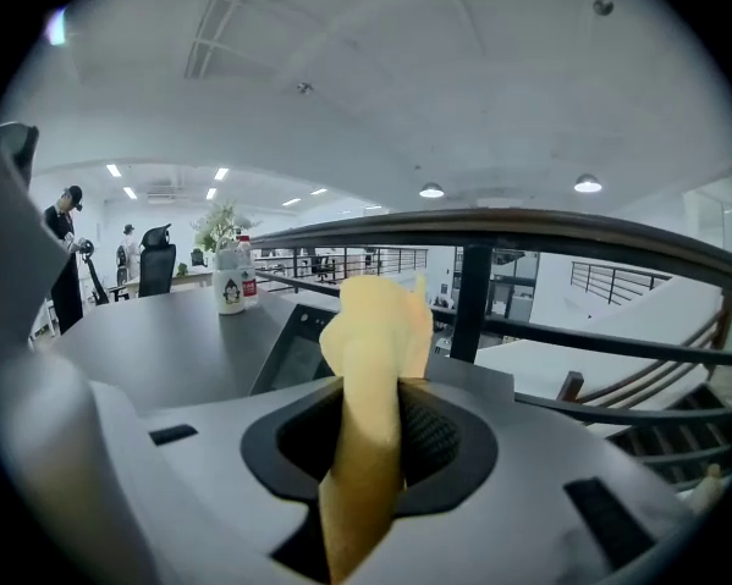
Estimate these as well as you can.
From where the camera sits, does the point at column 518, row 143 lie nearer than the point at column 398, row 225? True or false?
False.
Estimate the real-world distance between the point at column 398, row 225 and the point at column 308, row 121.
Approx. 354 cm.
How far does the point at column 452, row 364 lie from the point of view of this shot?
Approx. 29 cm.
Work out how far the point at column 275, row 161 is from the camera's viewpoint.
Approx. 248 cm.
